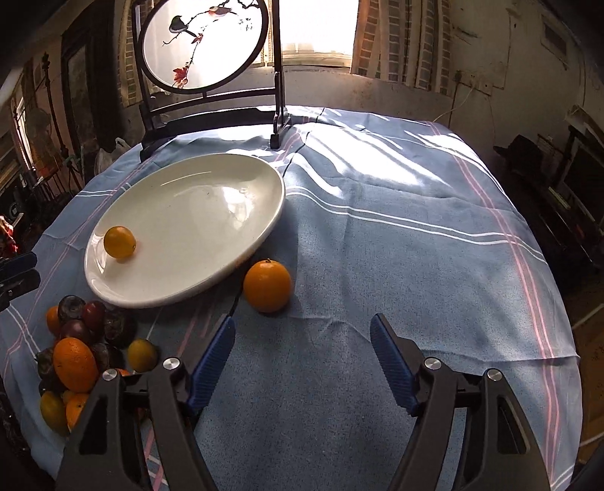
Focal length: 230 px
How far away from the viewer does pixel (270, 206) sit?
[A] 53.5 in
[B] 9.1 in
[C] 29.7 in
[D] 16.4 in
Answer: B
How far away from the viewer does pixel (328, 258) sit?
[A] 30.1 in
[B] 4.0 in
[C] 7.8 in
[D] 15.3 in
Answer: C
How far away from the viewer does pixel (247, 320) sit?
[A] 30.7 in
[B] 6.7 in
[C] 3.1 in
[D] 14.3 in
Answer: B
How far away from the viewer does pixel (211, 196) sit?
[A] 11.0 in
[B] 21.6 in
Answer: A
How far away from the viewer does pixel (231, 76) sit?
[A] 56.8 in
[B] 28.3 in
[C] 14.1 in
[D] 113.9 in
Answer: C
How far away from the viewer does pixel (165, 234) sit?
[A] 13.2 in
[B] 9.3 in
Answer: B
